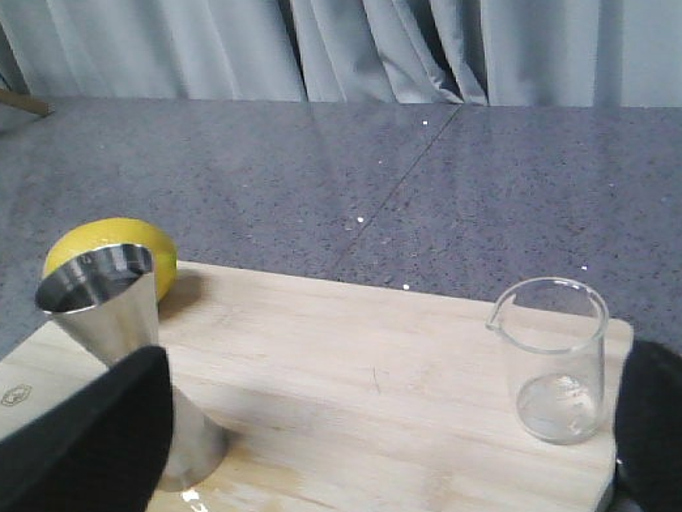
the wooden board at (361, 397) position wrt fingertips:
left: 21 mm, down: 137 mm, forward: 182 mm
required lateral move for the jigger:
left
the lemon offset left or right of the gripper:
left: 181 mm
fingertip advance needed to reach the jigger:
142 mm
